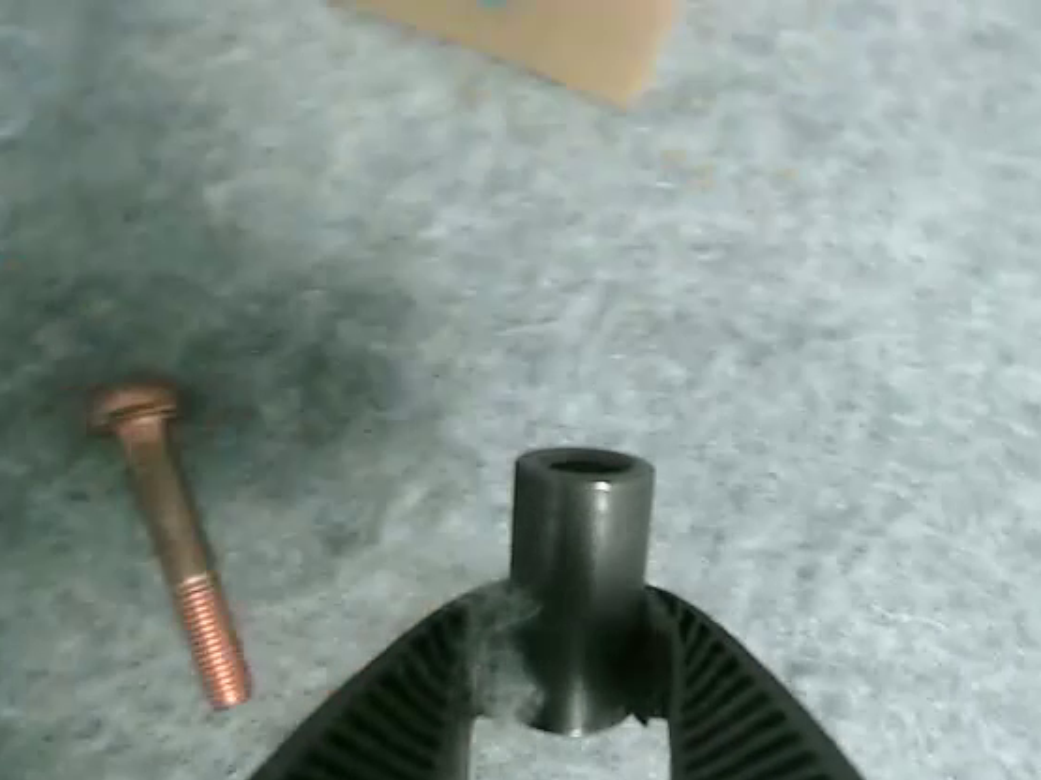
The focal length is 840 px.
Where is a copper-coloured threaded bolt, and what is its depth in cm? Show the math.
Position in the image: (171, 544)
Edges: (127, 384), (212, 703)
Size in pixels = sqrt((212 - 127)**2 + (703 - 384)**2) = 330 px
Actual size ~ 7.3 cm
Depth = focal length * actual size / size in pixels = 840 * 7.3 / 330 = 18.6 cm
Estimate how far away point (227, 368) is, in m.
0.196
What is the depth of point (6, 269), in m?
0.189
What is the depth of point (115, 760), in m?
0.182
